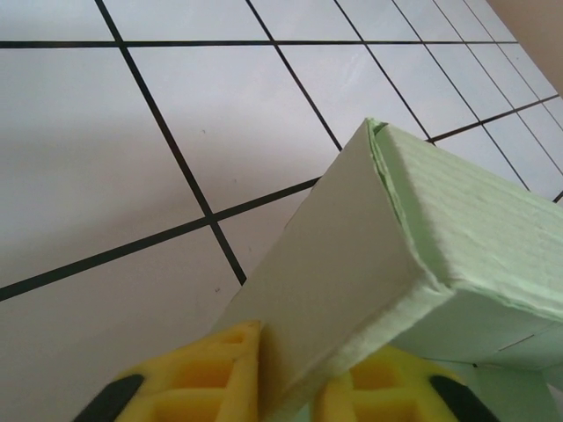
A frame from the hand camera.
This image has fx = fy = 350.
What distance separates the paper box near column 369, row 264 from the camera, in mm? Approx. 65 millimeters
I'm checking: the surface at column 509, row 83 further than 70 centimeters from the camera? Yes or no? No
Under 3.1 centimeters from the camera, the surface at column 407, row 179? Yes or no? No
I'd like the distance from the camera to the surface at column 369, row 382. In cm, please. Approx. 7.2 centimeters
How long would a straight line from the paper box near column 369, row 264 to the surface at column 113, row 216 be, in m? Approx. 0.106 meters
